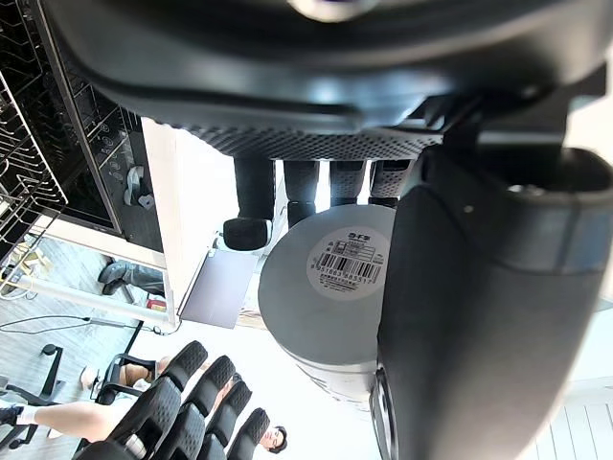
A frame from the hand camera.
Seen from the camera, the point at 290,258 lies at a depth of 0.116 meters.
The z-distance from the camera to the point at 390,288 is 0.067 meters.
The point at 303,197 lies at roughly 0.142 meters from the camera.
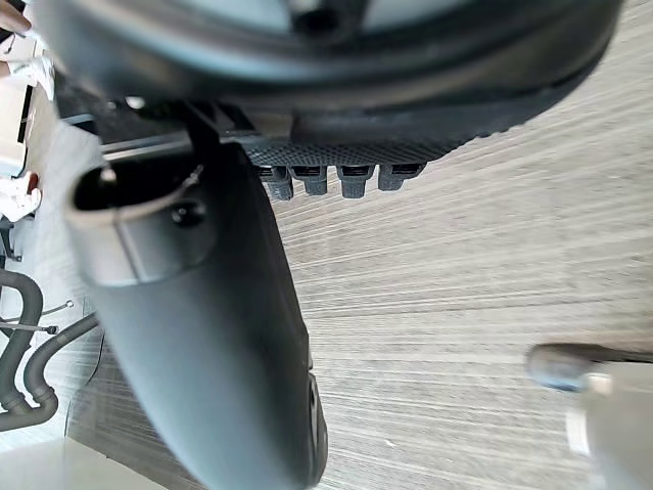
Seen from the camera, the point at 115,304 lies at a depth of 0.047 meters.
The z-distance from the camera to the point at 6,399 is 0.839 meters.
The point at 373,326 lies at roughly 0.692 meters from the camera.
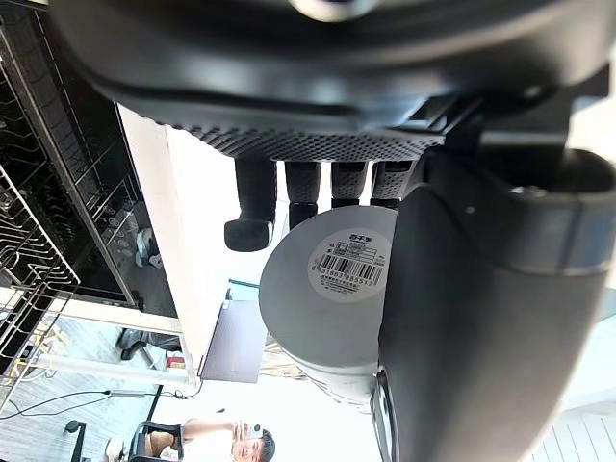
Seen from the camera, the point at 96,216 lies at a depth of 0.430 meters.
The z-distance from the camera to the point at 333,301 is 0.103 meters.
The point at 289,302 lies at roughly 0.107 meters from the camera.
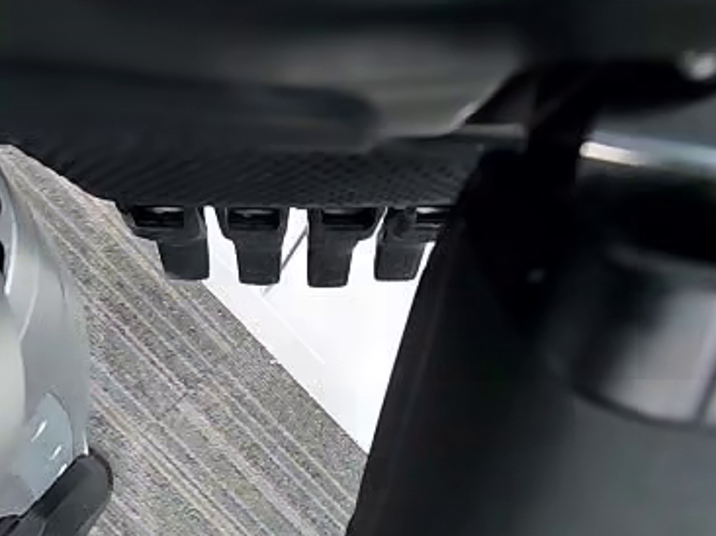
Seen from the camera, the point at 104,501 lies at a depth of 0.493 meters.
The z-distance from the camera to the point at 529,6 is 0.045 meters.
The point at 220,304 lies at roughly 0.602 meters from the camera.
